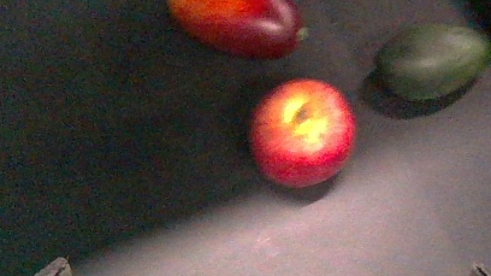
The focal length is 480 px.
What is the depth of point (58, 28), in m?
0.44
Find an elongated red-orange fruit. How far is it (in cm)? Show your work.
Pixel: (237, 15)
Endpoints: (169, 4), (301, 23)
Size in the image = √((301 − 169)² + (23 − 4)²) = 133 px
Physical size ≈ 11.8 cm
Distance = focal length × physical size ÷ size in the image = 480 × 11.8 ÷ 133 = 42.6 cm
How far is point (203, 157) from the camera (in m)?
0.40
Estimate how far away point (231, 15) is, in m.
0.40
